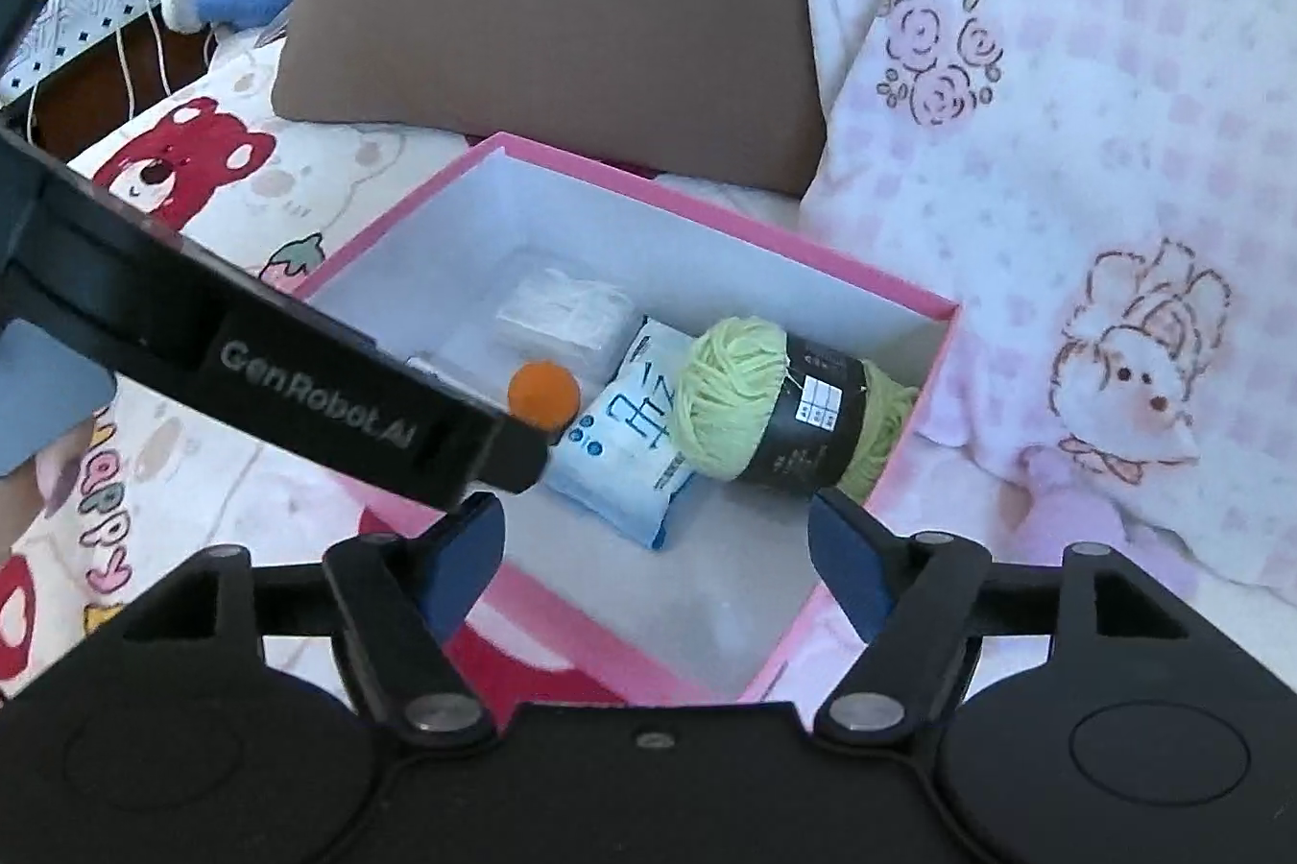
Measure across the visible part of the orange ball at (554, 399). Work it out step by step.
Physical size ~ 4.1 cm
Edge pixels: (511, 378), (578, 412)
Apparent size = sqrt((578 - 511)**2 + (412 - 378)**2) = 75 px
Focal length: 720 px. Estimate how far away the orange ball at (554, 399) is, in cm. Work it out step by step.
Depth = focal length * physical size / apparent size = 720 * 4.1 / 75 = 39.4 cm
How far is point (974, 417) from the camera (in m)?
0.348
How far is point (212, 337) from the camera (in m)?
0.083
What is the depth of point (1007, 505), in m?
0.346
